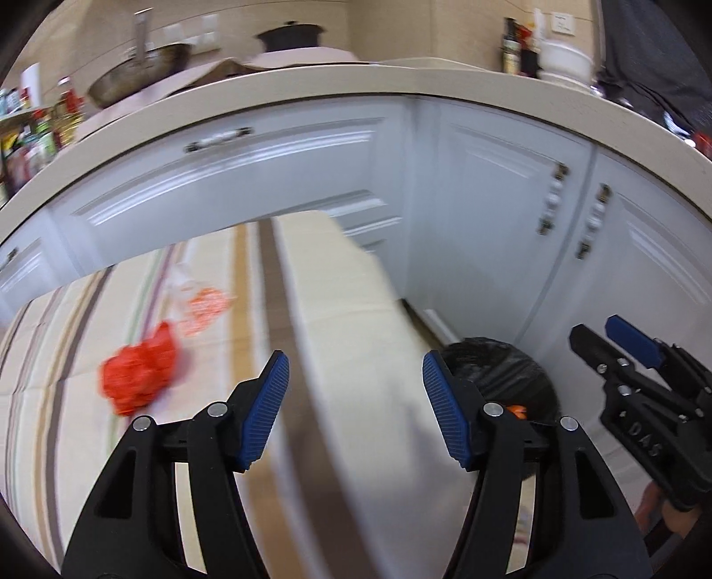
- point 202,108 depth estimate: 32.4 centimetres
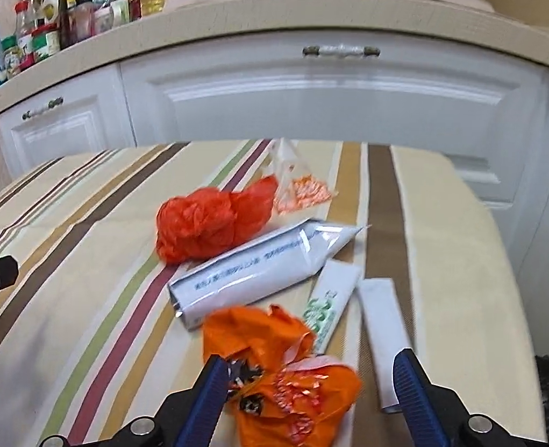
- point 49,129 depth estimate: 58.6 centimetres
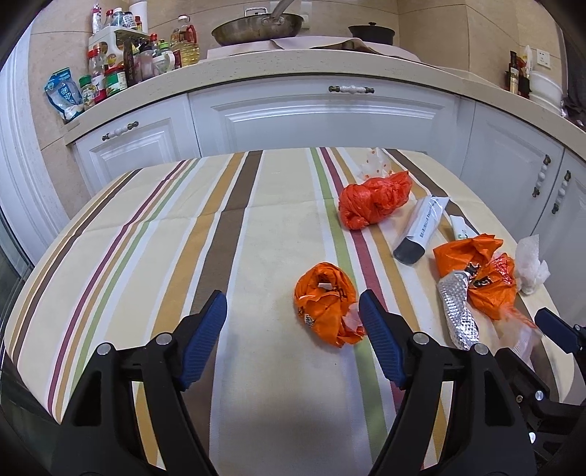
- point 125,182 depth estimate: 41.0 centimetres
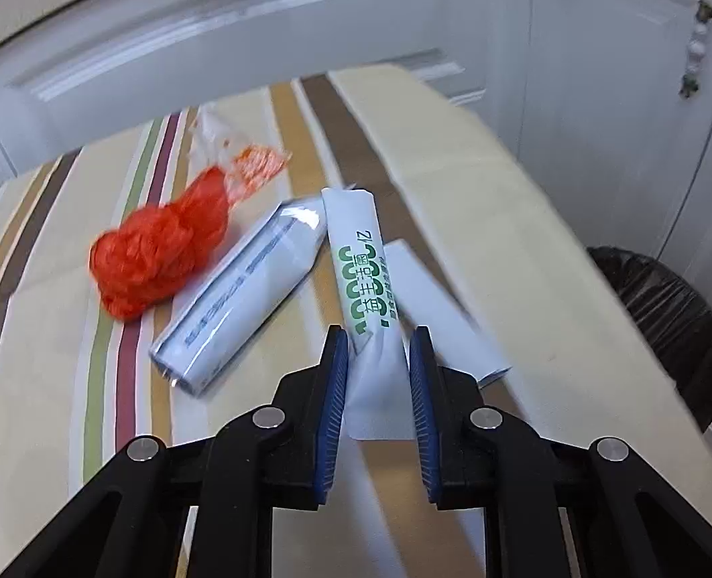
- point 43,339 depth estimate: 20.3 centimetres
